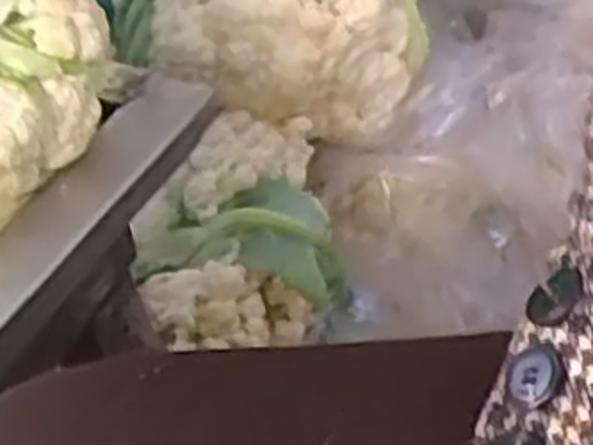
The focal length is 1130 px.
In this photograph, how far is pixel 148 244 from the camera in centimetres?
72.1

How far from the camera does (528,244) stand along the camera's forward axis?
0.86 metres

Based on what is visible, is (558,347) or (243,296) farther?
(243,296)

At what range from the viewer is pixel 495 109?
2.721ft

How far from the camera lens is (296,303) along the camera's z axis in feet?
2.31

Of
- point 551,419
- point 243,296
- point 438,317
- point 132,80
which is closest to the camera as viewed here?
point 551,419

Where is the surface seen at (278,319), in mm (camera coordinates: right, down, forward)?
(-11, 61, 712)

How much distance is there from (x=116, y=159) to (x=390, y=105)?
0.36 metres

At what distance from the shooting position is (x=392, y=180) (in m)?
0.84

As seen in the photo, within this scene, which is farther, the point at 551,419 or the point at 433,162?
the point at 433,162

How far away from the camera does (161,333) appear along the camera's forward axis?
25.91 inches

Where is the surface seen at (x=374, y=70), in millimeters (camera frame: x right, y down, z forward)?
(55, -107, 790)

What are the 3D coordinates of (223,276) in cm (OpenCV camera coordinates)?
(-4.4, 3.3, 68.1)

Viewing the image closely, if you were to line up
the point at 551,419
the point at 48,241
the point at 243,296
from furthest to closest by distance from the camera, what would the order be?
the point at 243,296
the point at 48,241
the point at 551,419

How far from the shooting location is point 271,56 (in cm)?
71.2

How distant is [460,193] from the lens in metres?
0.85

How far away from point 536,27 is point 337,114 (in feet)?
0.90

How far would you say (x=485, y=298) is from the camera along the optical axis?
0.80m

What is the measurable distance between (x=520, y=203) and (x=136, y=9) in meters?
0.32

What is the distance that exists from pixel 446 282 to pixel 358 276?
0.06 meters

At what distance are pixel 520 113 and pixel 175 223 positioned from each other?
10.73 inches

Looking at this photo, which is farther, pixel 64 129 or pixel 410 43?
pixel 410 43

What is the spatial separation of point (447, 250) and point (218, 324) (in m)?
0.23
